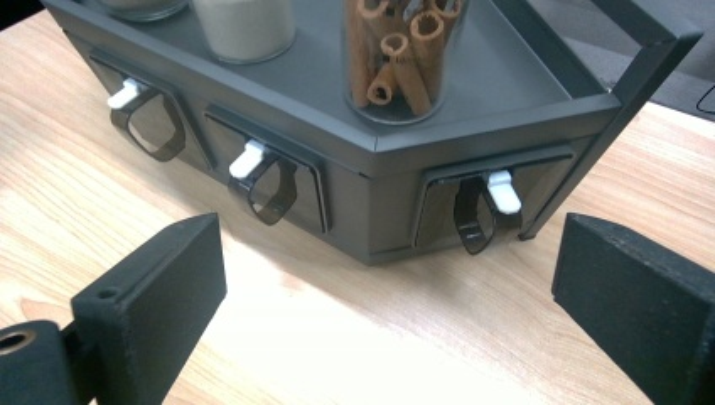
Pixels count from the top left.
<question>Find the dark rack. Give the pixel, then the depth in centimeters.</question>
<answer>column 473, row 127, 15.8 cm</answer>
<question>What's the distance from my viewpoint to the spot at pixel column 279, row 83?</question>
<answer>approximately 20.7 cm</answer>
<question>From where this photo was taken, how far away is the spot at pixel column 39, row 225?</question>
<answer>approximately 28.9 cm</answer>
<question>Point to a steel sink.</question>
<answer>I can't tell, because I don't see any steel sink.</answer>
